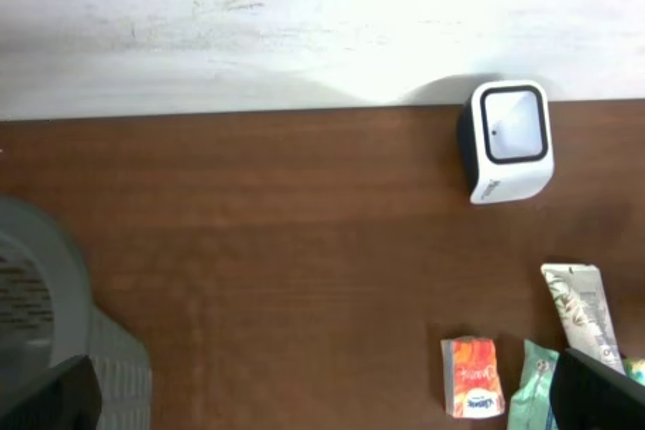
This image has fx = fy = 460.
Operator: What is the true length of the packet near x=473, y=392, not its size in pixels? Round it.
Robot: Around 8 cm.
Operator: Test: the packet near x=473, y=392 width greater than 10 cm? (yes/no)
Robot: No.
